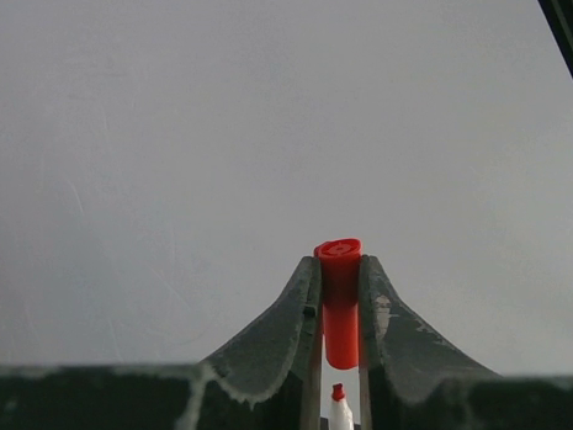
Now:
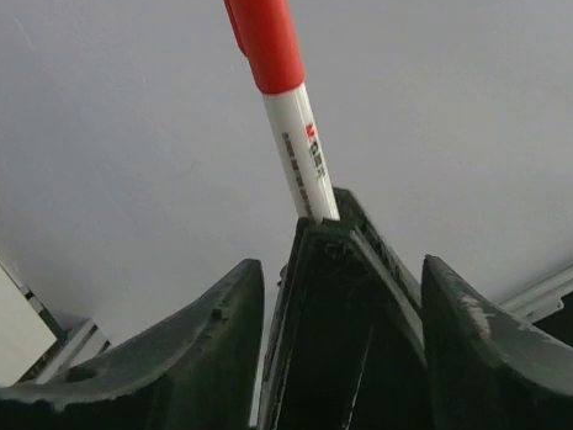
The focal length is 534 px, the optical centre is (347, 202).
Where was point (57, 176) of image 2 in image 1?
[74, 330]
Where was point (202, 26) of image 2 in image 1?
[233, 213]
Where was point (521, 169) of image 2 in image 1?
[503, 367]
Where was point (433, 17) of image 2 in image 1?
[430, 226]
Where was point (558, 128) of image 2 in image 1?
[536, 332]
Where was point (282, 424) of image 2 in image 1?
moved
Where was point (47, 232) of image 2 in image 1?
hidden
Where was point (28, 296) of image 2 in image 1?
out of view
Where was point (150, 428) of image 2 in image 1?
on the gripper
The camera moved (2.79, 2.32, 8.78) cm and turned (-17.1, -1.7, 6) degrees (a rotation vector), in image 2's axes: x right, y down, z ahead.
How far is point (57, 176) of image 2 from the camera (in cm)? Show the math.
Match in image 1: (74, 330)
Lens distortion: small
Without the rotation = (74, 330) rotated by (17.1, 1.7, -6) degrees = (108, 193)
Shift in x = 108 - 57 = 51 px
Pixels from centre = 108 - 347 = -239 px
Depth = (focal length * move right - pixels from centre * move ahead) / shift = (534 * 2.79 - (-239) * 8.78) / 51 = (1489.86 - (-2098.42)) / 51 = 3588.28 / 51 = 70.4 cm
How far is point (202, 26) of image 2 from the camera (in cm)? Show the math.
Match in image 1: (233, 213)
Lens distortion: small
Without the rotation = (233, 213) rotated by (17.1, 1.7, -6) degrees = (239, 62)
Shift in x = 239 - 202 = 37 px
Pixels from centre = 239 - 347 = -108 px
Depth = (focal length * move right - pixels from centre * move ahead) / shift = (534 * 2.79 - (-108) * 8.78) / 37 = (1489.86 - (-948.24)) / 37 = 2438.1 / 37 = 65.9 cm
